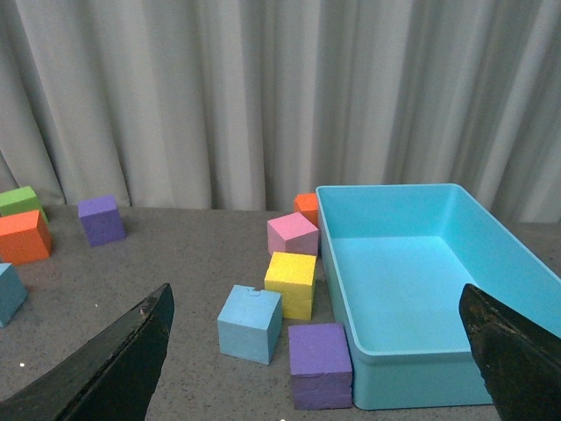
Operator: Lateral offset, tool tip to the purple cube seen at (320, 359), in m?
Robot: 0.030 meters right
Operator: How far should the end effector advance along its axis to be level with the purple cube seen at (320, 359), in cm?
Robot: 14.7 centimeters
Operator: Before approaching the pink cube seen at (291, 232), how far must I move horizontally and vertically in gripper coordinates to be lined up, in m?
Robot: 0.006 meters right, 0.216 meters down
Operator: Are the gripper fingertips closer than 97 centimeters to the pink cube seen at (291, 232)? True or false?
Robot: true
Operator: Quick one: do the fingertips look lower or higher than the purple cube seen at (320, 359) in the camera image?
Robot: higher
